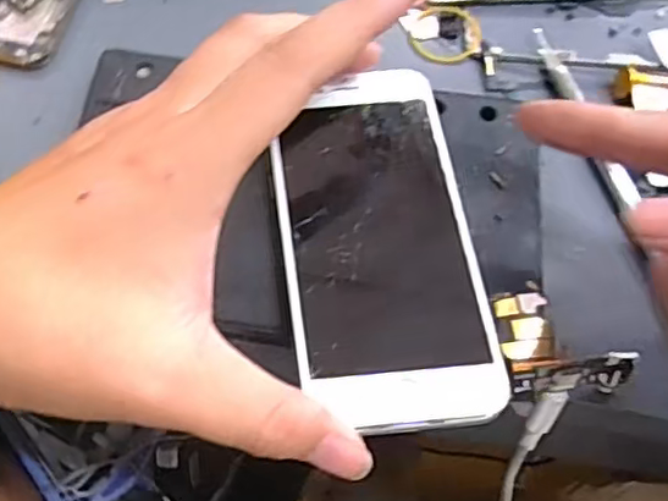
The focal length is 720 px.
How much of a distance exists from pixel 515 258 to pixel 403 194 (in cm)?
4.7

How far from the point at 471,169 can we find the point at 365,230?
0.173 ft

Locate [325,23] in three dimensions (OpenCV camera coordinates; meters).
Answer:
(-0.003, -0.068, 0.210)

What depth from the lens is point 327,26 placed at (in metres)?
0.21

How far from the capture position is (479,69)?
318 millimetres

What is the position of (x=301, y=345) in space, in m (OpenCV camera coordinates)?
(-0.012, 0.030, 0.235)

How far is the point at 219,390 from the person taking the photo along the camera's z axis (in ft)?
0.66

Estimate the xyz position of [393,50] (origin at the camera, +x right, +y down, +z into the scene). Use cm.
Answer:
(2.5, -8.9, 31.6)

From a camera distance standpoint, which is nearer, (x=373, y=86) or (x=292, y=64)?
(x=292, y=64)

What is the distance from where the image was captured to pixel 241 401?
203mm

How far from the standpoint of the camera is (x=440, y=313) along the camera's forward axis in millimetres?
246

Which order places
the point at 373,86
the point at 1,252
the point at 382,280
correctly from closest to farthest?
the point at 1,252 → the point at 382,280 → the point at 373,86

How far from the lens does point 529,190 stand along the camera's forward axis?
282mm

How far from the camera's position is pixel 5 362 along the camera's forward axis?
18.3 cm

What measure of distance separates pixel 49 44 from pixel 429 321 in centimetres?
20.1

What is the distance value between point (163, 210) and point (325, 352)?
2.87 inches

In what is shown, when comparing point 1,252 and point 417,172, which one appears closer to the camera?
point 1,252

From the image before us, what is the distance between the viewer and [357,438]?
8.75 inches

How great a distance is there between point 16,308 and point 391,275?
12.2 centimetres

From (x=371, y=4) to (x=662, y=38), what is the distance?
0.17 m

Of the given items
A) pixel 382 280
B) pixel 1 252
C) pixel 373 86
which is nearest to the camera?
pixel 1 252

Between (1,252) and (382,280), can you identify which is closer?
(1,252)

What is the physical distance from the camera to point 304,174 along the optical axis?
0.863 feet
